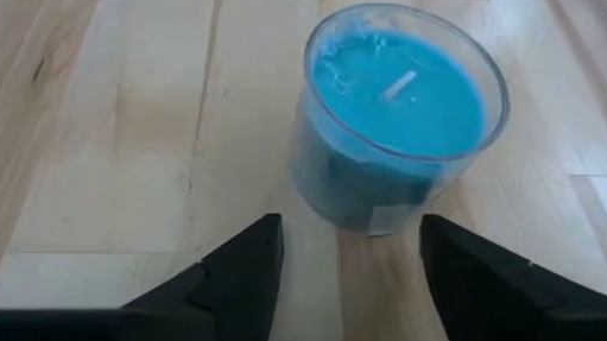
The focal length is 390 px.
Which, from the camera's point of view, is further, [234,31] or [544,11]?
[544,11]

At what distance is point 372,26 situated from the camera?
3.72 inches

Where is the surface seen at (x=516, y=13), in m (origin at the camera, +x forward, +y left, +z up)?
(0.171, -0.098, 0.072)

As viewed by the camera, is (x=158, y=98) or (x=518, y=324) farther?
(x=158, y=98)

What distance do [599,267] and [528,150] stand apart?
44mm

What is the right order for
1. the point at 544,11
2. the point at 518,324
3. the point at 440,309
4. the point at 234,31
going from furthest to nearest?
1. the point at 544,11
2. the point at 234,31
3. the point at 440,309
4. the point at 518,324

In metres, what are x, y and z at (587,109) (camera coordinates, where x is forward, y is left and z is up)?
(0.148, -0.113, 0.024)

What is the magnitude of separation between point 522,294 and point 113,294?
89 millimetres

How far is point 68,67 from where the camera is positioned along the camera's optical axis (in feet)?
0.415

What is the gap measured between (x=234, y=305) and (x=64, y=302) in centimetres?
5.3

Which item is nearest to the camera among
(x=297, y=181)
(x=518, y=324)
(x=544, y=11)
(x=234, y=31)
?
(x=518, y=324)

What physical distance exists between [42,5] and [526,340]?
0.172 m

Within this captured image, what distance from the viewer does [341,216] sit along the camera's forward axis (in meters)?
0.106

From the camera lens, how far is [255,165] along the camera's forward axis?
0.383ft

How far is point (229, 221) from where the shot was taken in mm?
108

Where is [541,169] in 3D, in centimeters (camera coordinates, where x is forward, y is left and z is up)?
(13.1, -8.3, 0.0)

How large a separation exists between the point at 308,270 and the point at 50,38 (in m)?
0.115

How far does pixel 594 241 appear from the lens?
120mm

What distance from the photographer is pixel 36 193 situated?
0.341 feet

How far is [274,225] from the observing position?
0.323ft

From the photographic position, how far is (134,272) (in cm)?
9.8

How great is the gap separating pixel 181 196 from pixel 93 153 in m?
0.029

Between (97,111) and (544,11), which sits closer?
(97,111)
